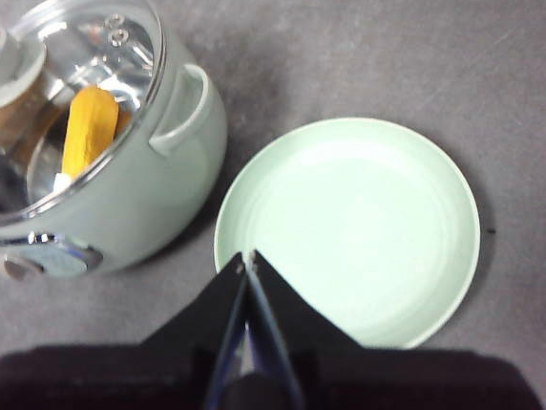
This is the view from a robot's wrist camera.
**Left of the end effector or right of it, where's the corn at pixel (90, 129)?**
left

**Please estimate how far the corn at pixel (90, 129) lies ahead of the gripper tips along its pointing axis. Give it in cm. No need to be exact. Leave out the unit.**
27

